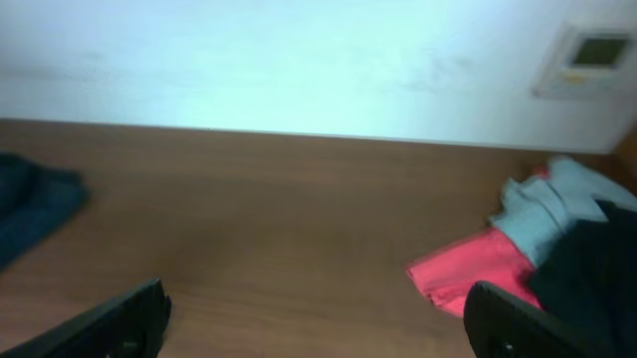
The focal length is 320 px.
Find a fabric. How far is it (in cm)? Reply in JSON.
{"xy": [483, 259], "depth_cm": 50.5}
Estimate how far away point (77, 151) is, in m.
0.702
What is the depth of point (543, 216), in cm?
51.7
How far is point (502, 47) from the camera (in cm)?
56.2
